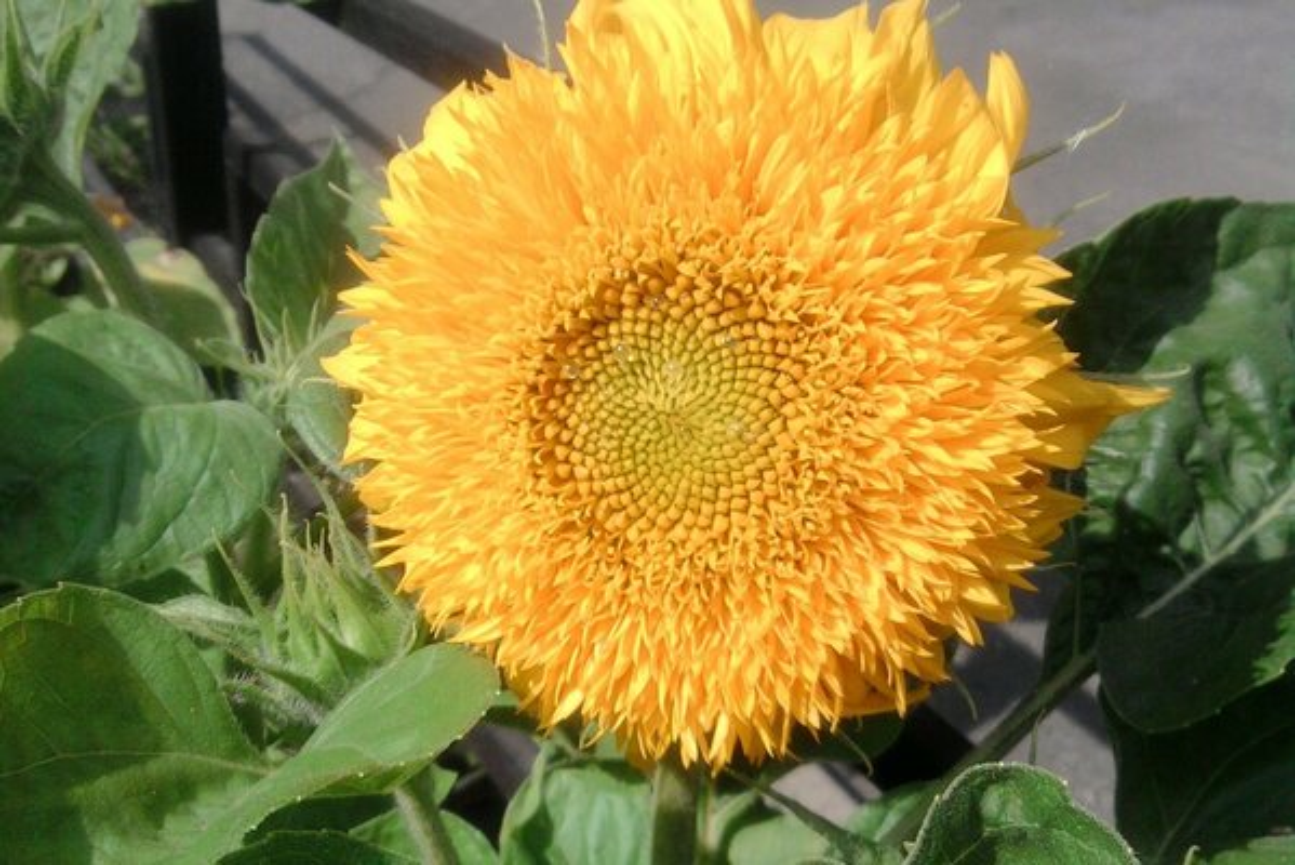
Between the sunflower center disc and the green leaf at column 303, row 251, the one closer to the camera is the sunflower center disc.
Between the surface at column 1168, row 563 and the surface at column 686, row 513, the one closer to the camera is the surface at column 686, row 513.
Between the green stem at column 999, row 740 and the surface at column 576, row 615, the one closer to the camera is the surface at column 576, row 615.
